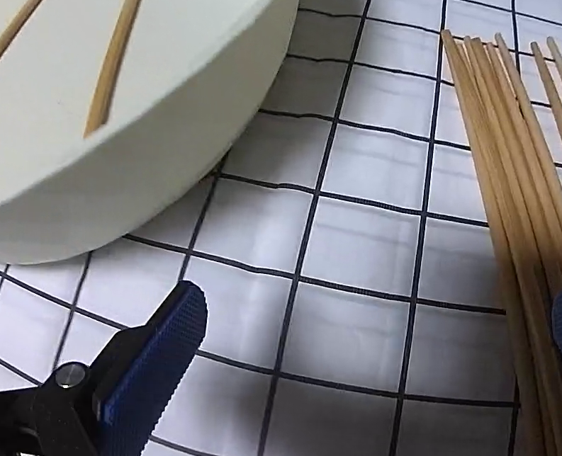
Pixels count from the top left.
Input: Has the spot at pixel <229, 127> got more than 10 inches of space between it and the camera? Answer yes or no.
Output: No
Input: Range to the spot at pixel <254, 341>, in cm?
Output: 16.5 centimeters
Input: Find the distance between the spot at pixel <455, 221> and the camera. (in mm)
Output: 178 millimeters
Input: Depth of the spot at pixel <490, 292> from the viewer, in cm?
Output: 16.4 centimeters
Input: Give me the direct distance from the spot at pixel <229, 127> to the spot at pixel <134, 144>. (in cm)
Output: 5.1 centimeters
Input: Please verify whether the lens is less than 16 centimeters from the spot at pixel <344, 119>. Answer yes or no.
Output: No
